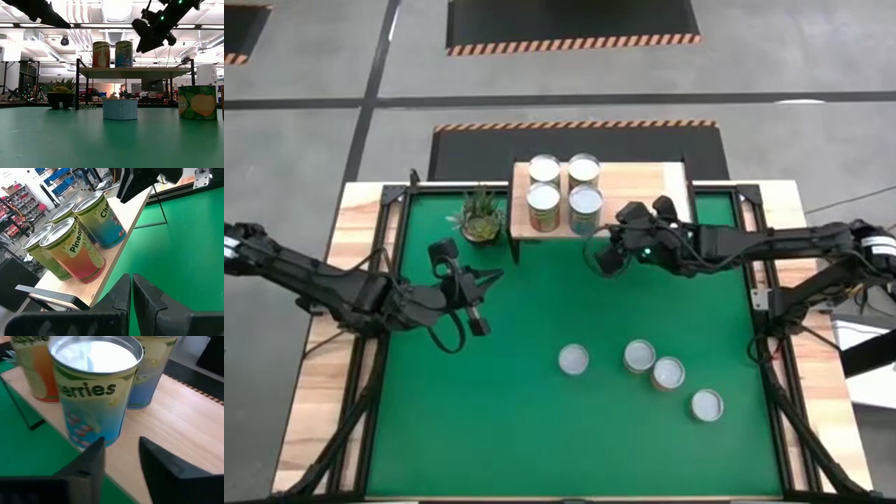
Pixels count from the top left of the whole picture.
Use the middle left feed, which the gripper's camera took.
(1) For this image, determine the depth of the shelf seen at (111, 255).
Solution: about 11.7 inches
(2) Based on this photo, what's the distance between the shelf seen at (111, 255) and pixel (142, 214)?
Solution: about 16.7 inches
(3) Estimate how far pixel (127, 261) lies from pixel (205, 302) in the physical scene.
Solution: about 10.0 inches
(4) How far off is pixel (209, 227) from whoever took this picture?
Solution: about 16.4 inches
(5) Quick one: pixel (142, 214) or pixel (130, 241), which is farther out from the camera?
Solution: pixel (142, 214)
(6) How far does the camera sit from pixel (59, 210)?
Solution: about 13.8 inches
